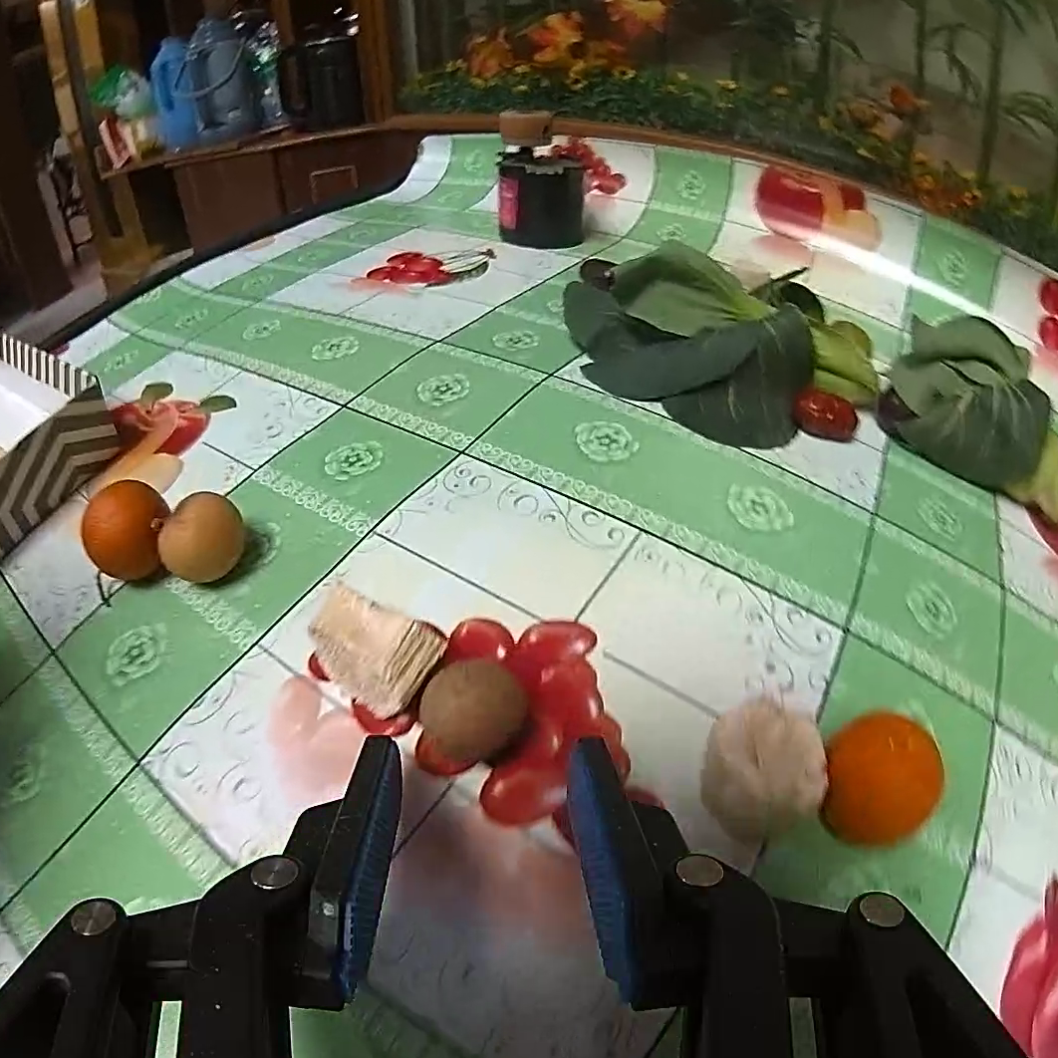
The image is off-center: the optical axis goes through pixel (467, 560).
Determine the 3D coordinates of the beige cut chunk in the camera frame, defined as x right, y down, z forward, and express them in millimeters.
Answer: (-21, 12, 130)
